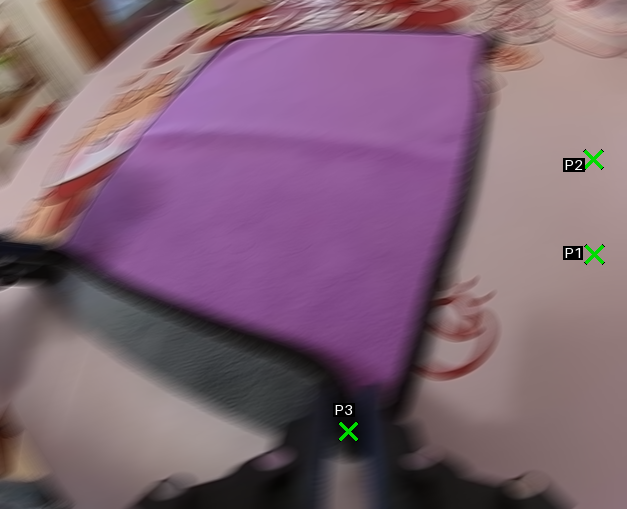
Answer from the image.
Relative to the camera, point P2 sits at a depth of 164 millimetres.
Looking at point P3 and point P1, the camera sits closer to point P3.
